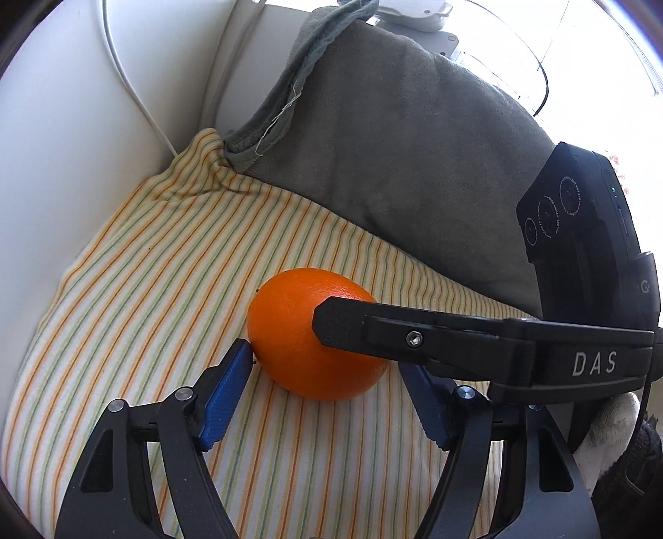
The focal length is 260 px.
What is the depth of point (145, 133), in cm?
12.9
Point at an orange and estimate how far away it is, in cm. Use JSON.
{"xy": [286, 347], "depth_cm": 10.0}
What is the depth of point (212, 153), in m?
0.173
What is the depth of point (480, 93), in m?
0.138
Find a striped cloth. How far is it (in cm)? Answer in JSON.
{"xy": [148, 307], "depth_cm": 11.8}
